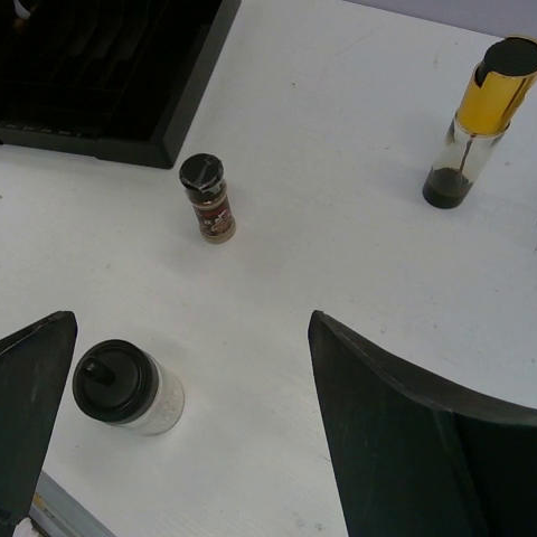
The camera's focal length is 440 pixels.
I want to know the distance between the gripper fingertips and the grainy jar near (x=123, y=388). Answer in m.
~0.193m
I want to know the distance between the gripper fingertips and the slim yellow-banded bottle near (x=511, y=66). Answer in m.
~0.317m
I want to know the distance between the gripper fingertips and the small brown jar near (x=203, y=170). Answer in m.
~0.273m
